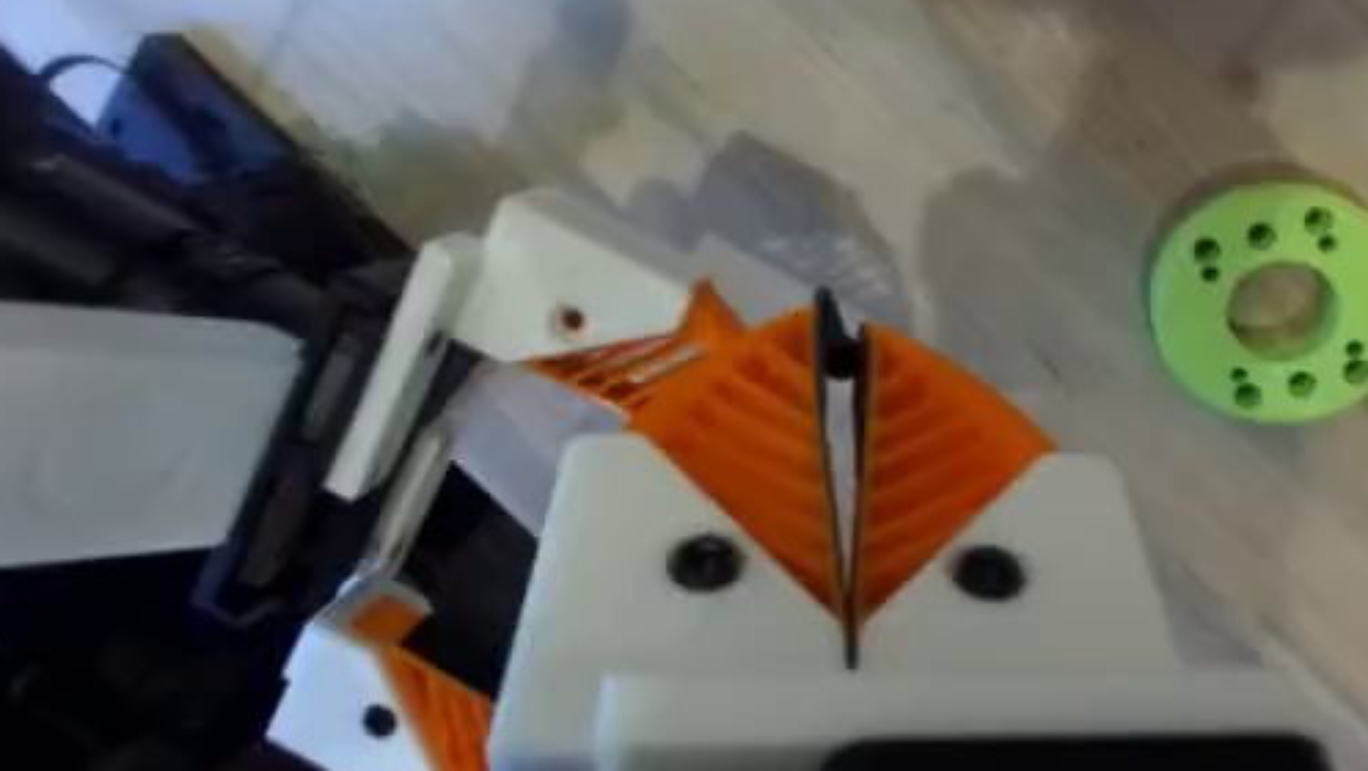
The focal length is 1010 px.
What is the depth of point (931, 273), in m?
0.405
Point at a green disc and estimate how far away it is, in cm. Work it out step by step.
Location: (1300, 370)
Edges: (1281, 183), (1281, 422)
Apparent size = 422 − 183 = 239 px
Actual size ≈ 8.9 cm
Depth = focal length × actual size ÷ apparent size = 1010 × 8.9 ÷ 239 = 37.6 cm
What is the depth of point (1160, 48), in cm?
36.3
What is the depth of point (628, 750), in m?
0.097
